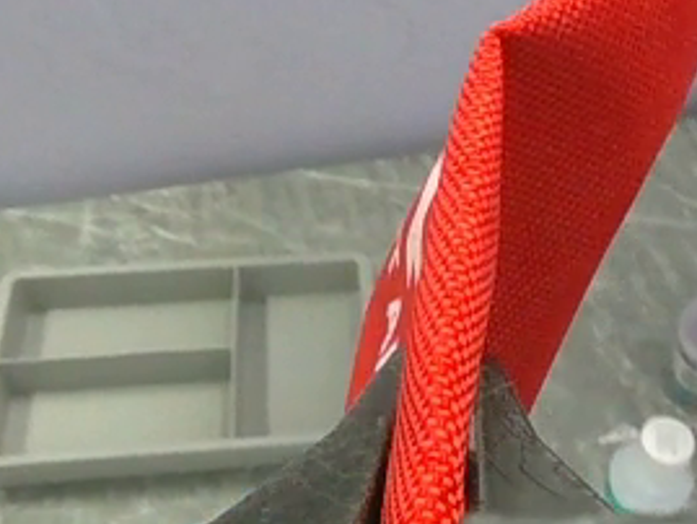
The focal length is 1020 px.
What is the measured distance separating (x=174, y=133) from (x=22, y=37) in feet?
0.413

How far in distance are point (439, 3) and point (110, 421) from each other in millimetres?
362

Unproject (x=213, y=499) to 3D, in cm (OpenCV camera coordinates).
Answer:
(-7.7, 13.9, 61.3)

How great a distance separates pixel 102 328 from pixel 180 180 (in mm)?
157

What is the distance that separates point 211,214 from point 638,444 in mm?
375

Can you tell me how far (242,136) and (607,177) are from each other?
0.663 m

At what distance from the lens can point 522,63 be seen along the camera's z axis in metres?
0.122

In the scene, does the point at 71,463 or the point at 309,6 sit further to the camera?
the point at 309,6

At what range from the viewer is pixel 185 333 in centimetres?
69.2

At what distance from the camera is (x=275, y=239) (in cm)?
74.9

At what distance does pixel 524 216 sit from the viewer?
0.134 m

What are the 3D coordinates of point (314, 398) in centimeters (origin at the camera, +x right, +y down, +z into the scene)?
(-1.9, 8.6, 65.6)

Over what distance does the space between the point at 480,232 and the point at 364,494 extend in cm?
2.9

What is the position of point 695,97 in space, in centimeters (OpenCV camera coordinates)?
(30.0, -14.2, 84.9)

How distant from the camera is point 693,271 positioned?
71.4 cm

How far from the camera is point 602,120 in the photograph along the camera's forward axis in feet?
0.440

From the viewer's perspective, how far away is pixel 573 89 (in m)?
0.129

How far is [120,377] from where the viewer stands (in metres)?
0.660

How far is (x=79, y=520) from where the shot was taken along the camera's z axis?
609 mm
